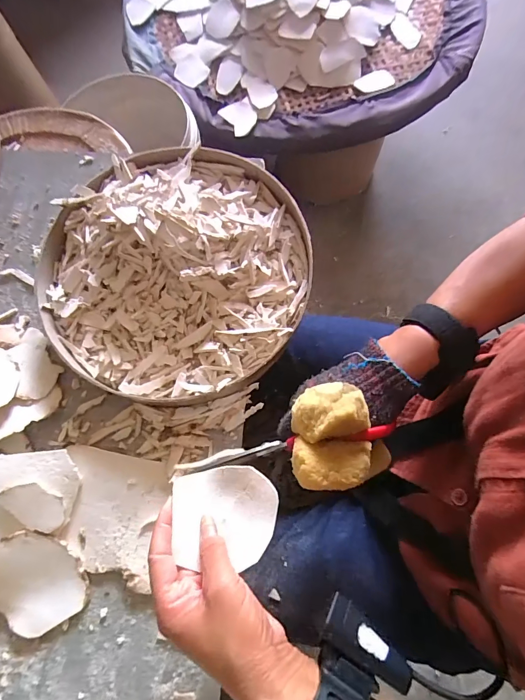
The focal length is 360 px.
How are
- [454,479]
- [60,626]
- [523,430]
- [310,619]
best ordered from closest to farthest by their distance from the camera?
[523,430] → [454,479] → [60,626] → [310,619]

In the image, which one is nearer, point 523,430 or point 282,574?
point 523,430

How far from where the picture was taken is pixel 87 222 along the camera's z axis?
42.7cm

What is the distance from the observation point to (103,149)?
507 millimetres

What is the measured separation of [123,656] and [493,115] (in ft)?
5.124

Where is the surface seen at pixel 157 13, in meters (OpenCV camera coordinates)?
(-0.245, -0.790, 0.847)

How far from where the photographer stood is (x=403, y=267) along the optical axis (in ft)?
3.263

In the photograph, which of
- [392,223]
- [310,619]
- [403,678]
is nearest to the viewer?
[403,678]

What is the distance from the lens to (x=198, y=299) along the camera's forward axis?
0.406m

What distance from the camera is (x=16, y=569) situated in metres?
0.366

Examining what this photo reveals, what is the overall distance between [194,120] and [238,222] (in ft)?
1.640

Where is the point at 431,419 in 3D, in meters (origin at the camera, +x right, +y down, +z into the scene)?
(0.169, 0.069, 0.359)

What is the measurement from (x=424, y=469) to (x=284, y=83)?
822 mm

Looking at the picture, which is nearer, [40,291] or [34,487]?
[34,487]

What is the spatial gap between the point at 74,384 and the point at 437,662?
49.1 cm

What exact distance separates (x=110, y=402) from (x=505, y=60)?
1.525m

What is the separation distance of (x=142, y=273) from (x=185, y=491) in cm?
23.0

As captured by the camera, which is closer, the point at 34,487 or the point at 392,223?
the point at 34,487

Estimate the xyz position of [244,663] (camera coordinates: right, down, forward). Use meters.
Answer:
(-0.010, 0.192, 0.230)

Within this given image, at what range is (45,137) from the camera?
52.9 centimetres

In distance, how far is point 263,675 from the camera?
231 millimetres

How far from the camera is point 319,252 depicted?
1.003m

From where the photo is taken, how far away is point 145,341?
41.0 cm
